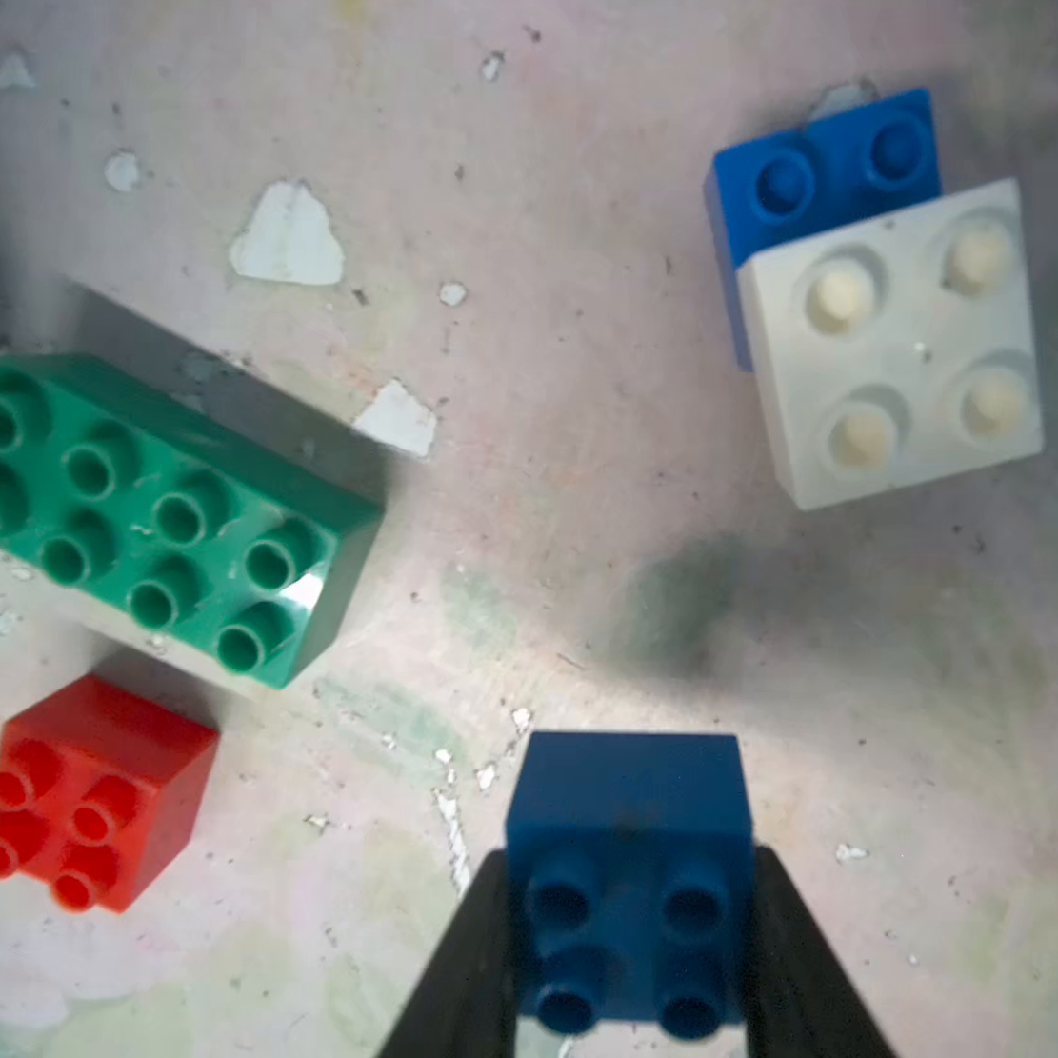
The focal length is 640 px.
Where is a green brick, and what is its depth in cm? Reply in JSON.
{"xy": [114, 489], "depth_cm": 10.8}
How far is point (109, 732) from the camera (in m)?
0.132
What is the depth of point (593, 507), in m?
0.129
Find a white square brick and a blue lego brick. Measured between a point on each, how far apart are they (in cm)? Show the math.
White square brick: pixel (888, 309), depth ≈ 8.0 cm
Blue lego brick: pixel (628, 826), depth ≈ 8.1 cm
Gap in the image plane ≈ 6.9 cm
Depth gap = 8.1 - 8.0 = 0.1 cm
Distance = sqrt(gap in the image plane^2 + depth gap^2) = sqrt(6.9^2 + 0.1^2) = 6.9 cm
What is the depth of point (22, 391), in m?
0.108
